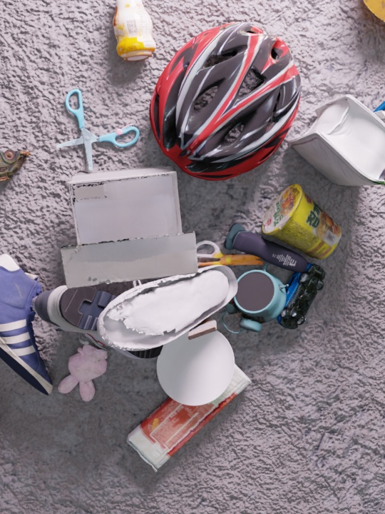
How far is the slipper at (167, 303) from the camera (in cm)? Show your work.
Opposite edges: (96, 332), (237, 288)
Physical span parallel to the image plane: about 22.8 cm
Span in the image = sqrt((237 - 96)^2 + (332 - 288)^2) = 148 px
Focal length: about 650 px
Depth = focal length * physical span / span in the image = 650 * 22.8 / 148 = 100.1 cm
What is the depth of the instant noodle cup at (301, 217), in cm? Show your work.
Opposite edges: (271, 204), (336, 247)
Physical span parallel to the image plane: about 12.8 cm
Span in the image = sqrt((336 - 271)^2 + (247 - 204)^2) = 78 px
Depth = focal length * physical span / span in the image = 650 * 12.8 / 78 = 106.7 cm
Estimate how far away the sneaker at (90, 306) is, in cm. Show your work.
Opposite edges: (33, 301), (160, 352)
Physical span parallel to the image plane: about 21.8 cm
Span in the image = sqrt((160 - 33)^2 + (352 - 301)^2) = 137 px
Depth = focal length * physical span / span in the image = 650 * 21.8 / 137 = 103.4 cm
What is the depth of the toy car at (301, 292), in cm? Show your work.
Opposite edges: (316, 264), (283, 327)
Physical span parallel to the image plane: about 12.1 cm
Span in the image = sqrt((316 - 283)^2 + (327 - 264)^2) = 71 px
Depth = focal length * physical span / span in the image = 650 * 12.1 / 71 = 110.8 cm
